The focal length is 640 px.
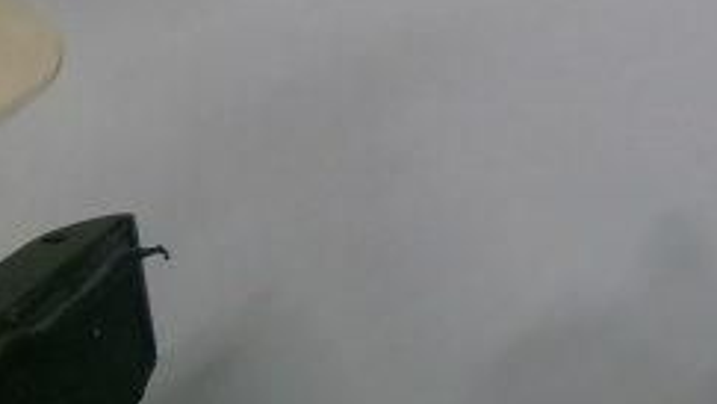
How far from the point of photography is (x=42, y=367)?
6.7cm

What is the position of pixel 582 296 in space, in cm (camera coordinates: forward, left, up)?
(11.8, -4.3, -1.8)

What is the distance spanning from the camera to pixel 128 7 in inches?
6.15

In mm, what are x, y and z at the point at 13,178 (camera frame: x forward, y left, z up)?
(137, 69, 4)

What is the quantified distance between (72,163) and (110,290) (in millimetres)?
67

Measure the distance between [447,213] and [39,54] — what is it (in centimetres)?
9.7

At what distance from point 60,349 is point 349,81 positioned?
3.53 inches

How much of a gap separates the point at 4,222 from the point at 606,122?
4.89 inches

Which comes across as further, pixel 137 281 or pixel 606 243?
pixel 606 243

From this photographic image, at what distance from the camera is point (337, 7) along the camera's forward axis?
153 millimetres

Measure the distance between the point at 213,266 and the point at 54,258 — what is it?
0.165 feet

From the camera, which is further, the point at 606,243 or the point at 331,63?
the point at 331,63

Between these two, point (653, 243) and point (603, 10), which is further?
point (603, 10)

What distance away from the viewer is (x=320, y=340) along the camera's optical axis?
0.118 m

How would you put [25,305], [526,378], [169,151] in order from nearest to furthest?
[25,305]
[526,378]
[169,151]

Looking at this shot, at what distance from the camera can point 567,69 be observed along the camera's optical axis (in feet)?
0.465

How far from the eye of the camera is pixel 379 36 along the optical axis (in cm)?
14.9

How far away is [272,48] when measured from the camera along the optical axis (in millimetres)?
149

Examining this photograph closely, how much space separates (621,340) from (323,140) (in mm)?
72

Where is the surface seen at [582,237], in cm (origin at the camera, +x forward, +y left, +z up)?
(12.3, -4.5, -0.7)

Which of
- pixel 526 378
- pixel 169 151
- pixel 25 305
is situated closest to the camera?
pixel 25 305

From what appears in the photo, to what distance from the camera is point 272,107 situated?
0.464 ft

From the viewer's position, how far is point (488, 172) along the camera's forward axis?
0.131m
